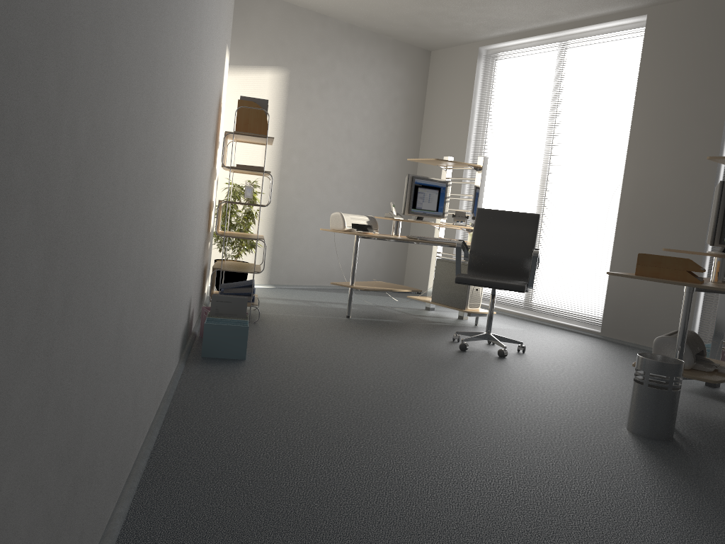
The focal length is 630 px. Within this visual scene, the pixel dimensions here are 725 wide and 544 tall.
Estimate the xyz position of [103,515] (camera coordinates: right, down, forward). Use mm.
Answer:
(-634, 595, 1535)

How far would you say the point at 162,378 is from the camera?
256 cm

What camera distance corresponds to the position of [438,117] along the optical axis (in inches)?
300

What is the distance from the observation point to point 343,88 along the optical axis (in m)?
7.07

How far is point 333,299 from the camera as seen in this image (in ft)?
21.2

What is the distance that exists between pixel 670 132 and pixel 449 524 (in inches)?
183

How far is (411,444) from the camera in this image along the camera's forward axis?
250 cm

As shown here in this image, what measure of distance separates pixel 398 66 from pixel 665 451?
228 inches

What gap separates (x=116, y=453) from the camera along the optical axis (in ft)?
5.39

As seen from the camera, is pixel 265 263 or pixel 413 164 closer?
pixel 265 263

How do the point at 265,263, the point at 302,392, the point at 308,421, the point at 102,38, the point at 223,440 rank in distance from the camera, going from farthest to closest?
the point at 265,263, the point at 302,392, the point at 308,421, the point at 223,440, the point at 102,38

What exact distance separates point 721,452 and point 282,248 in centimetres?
487

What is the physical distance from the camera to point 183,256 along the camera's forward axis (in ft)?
9.65

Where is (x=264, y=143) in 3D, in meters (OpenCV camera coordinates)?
(-0.79, -1.03, 5.05)

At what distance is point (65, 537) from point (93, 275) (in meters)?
0.49

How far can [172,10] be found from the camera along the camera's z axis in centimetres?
189

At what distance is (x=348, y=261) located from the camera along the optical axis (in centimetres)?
745

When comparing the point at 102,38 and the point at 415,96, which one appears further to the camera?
the point at 415,96

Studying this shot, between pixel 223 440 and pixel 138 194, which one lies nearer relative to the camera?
pixel 138 194

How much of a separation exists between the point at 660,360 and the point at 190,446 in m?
2.25

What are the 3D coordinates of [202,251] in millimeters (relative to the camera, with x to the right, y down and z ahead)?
(-1101, -139, 4329)

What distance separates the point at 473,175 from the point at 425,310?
1.84 m

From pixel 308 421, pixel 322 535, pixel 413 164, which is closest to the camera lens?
pixel 322 535
